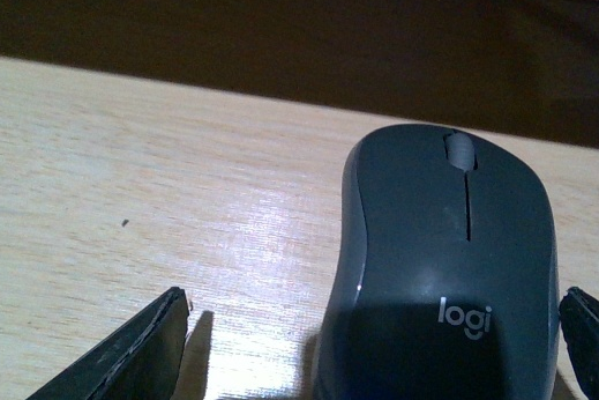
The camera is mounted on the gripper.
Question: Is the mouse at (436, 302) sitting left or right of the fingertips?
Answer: Hmm, right.

